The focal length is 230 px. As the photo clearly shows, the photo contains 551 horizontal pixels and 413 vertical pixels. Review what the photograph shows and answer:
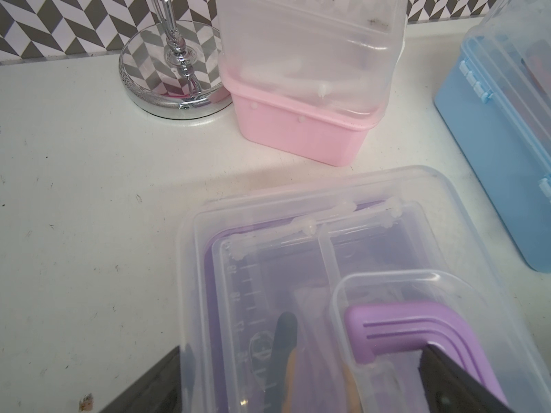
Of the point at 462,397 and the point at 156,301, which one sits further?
the point at 156,301

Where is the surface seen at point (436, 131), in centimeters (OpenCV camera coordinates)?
(22.0, -9.5, 30.6)

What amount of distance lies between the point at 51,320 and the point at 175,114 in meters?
0.223

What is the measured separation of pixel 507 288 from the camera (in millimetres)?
219

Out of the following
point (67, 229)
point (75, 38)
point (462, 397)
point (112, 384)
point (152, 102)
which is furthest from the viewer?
point (75, 38)

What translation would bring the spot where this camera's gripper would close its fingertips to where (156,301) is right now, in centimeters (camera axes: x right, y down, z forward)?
(-11.0, 2.5, 11.5)

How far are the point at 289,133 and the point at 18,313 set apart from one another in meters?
0.282

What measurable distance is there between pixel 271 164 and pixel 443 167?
21.5cm

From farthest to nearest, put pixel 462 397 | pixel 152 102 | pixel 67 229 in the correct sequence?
pixel 152 102 > pixel 67 229 > pixel 462 397

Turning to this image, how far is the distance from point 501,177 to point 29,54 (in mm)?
613

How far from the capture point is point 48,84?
12.59 inches

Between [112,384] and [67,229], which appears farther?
[67,229]

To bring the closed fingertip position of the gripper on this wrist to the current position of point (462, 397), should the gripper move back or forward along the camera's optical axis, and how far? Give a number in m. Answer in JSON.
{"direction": "back", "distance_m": 0.034}

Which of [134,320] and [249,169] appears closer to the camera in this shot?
[134,320]

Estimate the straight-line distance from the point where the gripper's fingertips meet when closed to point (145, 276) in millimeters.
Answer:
176

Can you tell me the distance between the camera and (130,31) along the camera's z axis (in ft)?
1.129

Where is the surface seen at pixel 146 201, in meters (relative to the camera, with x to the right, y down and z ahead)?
(-0.134, -0.004, 0.250)

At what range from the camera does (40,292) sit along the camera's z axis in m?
0.210

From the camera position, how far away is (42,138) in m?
0.283

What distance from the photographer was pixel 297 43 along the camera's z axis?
18.0 centimetres

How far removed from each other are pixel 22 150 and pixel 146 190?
148 millimetres

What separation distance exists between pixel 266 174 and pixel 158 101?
0.506 feet

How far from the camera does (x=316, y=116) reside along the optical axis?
0.211 meters

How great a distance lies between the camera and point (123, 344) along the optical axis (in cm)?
19.3

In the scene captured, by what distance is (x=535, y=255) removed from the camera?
22.0 cm

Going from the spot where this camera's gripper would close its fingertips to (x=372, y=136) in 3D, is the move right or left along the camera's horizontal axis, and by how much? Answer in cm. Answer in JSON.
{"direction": "right", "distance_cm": 12.1}

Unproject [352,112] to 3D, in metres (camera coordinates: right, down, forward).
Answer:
(0.069, -0.078, 0.205)
